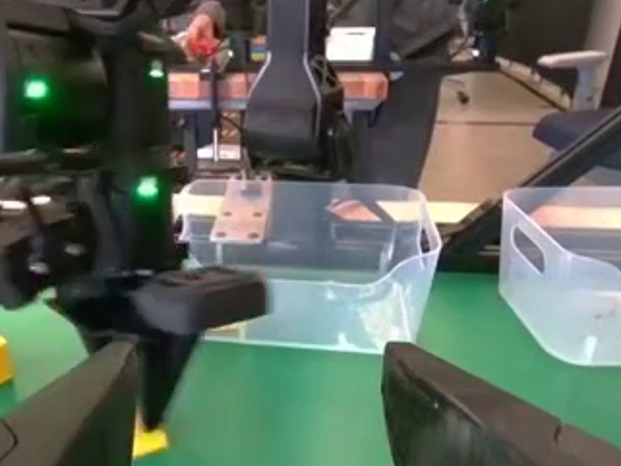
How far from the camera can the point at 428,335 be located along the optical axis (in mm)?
476

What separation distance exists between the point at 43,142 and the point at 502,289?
1.304 ft

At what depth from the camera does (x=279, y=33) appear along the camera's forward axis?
0.50 meters

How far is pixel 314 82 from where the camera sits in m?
0.50

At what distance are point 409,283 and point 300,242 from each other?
15.5 cm

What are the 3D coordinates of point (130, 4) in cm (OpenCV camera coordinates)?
(-8.0, -10.1, 27.2)

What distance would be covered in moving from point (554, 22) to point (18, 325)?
4.07 metres

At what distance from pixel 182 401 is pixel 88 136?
0.610 feet

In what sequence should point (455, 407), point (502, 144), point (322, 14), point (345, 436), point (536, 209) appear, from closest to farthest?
1. point (455, 407)
2. point (345, 436)
3. point (322, 14)
4. point (536, 209)
5. point (502, 144)

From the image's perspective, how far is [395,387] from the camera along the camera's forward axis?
0.10 metres

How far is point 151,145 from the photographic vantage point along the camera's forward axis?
31.2 centimetres

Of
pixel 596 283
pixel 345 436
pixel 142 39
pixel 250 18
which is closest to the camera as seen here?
pixel 142 39

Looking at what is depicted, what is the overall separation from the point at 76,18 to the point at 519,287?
1.222 ft

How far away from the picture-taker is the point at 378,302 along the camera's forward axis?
0.43 m

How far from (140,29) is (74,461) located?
0.826 feet

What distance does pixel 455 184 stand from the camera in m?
3.14

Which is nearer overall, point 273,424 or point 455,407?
point 455,407

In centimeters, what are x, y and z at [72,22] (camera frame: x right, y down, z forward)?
(-10.3, -9.2, 26.3)

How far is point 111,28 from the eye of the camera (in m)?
0.27

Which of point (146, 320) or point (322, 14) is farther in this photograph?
point (322, 14)

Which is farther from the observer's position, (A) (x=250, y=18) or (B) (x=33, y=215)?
(A) (x=250, y=18)

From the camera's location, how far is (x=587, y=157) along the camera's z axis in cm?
54.2

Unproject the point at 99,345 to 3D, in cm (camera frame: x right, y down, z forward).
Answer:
(-12.0, 6.4, 34.0)
